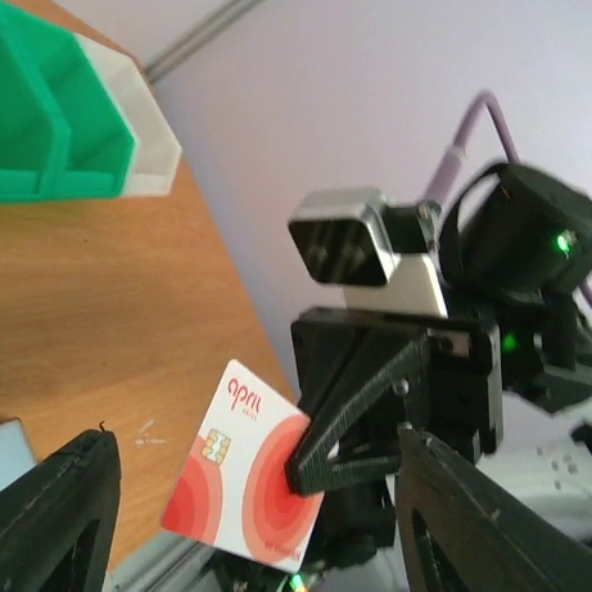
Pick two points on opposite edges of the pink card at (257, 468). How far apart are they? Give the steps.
Real size ≈ 5.3 cm
Edges: (227, 550), (284, 399)
Size in the image = sqrt((284 - 227)^2 + (550 - 399)^2) = 161 px
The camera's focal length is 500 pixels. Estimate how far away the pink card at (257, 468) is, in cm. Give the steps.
Distance = focal length * real size / size in the image = 500 * 5.3 / 161 = 16.5 cm
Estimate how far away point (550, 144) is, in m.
0.705
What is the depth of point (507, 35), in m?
0.724
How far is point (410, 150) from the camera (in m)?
0.775
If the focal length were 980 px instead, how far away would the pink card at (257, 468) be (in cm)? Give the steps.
Distance = focal length * real size / size in the image = 980 * 5.3 / 161 = 32.3 cm
